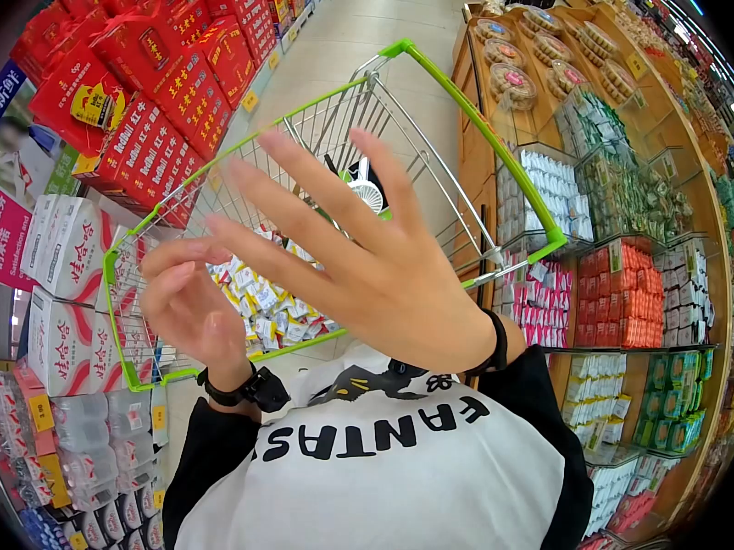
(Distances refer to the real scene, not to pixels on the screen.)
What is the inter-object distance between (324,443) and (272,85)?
238.4cm

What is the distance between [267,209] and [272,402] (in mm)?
215

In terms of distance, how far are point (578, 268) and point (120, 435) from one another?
200.0cm

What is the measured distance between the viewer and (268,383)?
0.259 metres

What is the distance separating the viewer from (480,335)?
0.158m

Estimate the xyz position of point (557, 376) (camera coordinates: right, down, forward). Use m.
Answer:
(0.570, 0.306, 0.659)

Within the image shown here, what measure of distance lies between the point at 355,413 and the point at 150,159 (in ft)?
4.077

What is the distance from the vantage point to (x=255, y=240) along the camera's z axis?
12.1 centimetres

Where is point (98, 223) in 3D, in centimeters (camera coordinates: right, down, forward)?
(-99.6, -17.8, 67.5)

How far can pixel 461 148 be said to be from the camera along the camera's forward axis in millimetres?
1380

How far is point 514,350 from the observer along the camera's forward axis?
10.68 inches

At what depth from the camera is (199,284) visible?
0.599 ft

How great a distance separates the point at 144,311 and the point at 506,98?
3.705 ft

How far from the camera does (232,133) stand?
1391mm

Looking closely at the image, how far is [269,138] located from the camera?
552 mm

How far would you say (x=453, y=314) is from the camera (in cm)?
14.5

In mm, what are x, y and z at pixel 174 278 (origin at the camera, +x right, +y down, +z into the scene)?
(-94, 3, 115)
